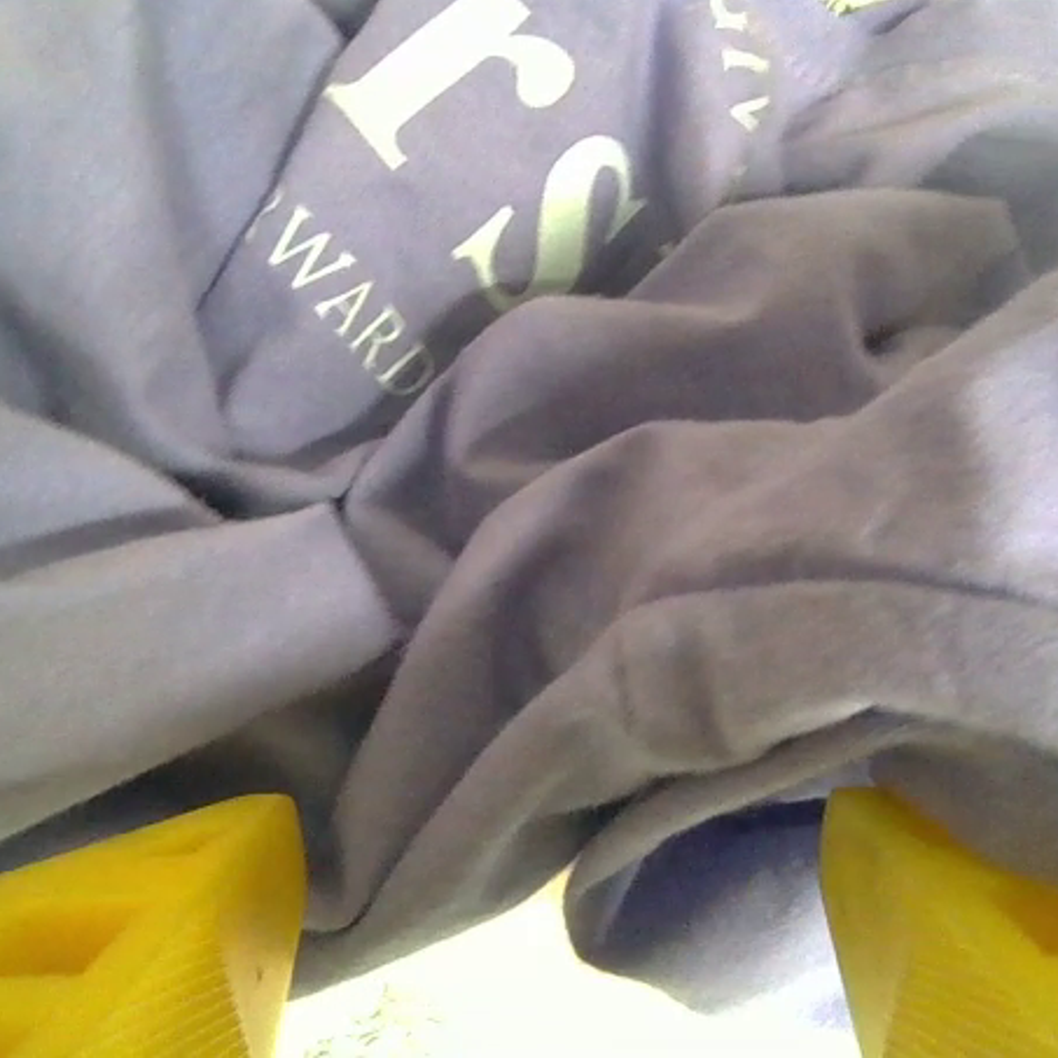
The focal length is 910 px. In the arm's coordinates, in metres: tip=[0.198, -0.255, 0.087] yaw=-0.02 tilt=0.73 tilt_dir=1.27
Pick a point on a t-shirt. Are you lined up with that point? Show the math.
T-shirt: pixel (771, 638)
Going straight down, the gripper lands at: (562, 831)
Offset right in the image: about 0.010 m
Offset up in the image: about 0.017 m
Image right, in the arm's axes = (cos(yaw), sin(yaw)) = (cos(-0.02), sin(-0.02)) = (1.000, -0.020)
Image up, in the arm's axes = (-sin(yaw), cos(yaw)) = (0.020, 1.000)
Move = offset right * image right + offset up * image up = 0.010 * (1.000, -0.020) + 0.017 * (0.020, 1.000) = (0.010, 0.017) m
Goal = tip + move = (0.198, -0.255) + (0.010, 0.017) = (0.208, -0.238) m
Distance to move = sqrt(0.010^2 + 0.017^2) = 0.01972 m
Lined up (within 0.02 m)? 0.01972 < 0.02, so yes
